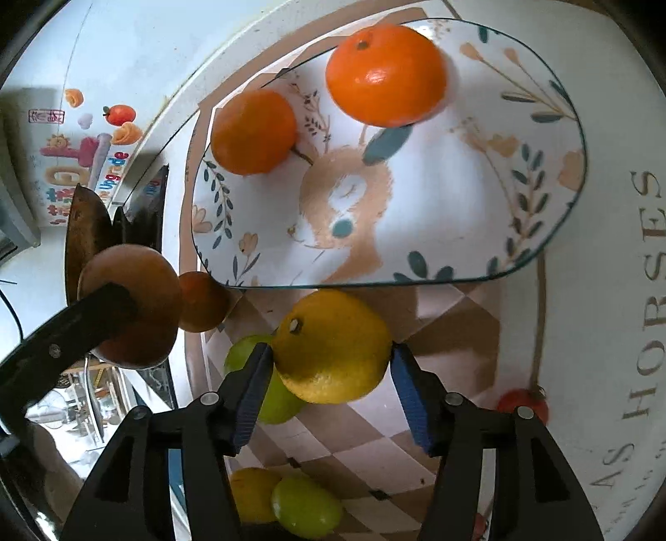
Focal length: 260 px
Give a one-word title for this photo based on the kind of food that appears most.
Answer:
Fruit
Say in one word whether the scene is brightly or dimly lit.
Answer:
Brightly
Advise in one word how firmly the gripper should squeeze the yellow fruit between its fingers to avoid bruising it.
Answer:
Gently
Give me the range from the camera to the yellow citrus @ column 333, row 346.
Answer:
0.095 meters
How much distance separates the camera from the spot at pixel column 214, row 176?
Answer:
0.202 meters
